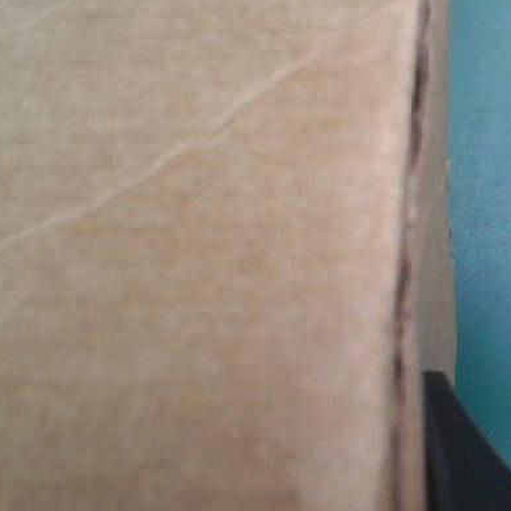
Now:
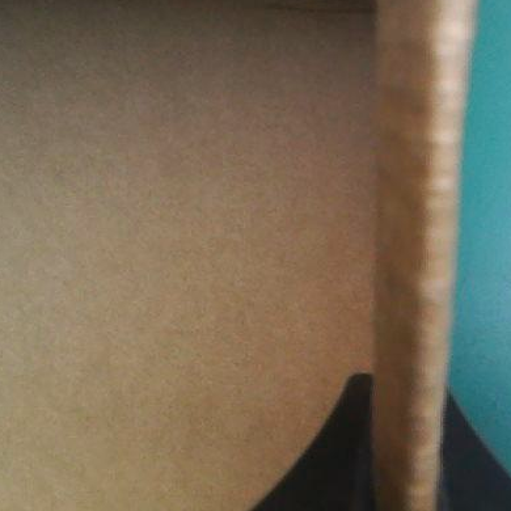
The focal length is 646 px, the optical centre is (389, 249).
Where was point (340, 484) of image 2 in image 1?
on the gripper
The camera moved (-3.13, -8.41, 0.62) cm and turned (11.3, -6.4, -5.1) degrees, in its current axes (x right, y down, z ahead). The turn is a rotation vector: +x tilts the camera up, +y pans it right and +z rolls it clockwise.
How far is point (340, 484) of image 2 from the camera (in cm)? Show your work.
In image 1: it moves with the camera, so can't triangulate
Estimated depth ≈ 8.1 cm
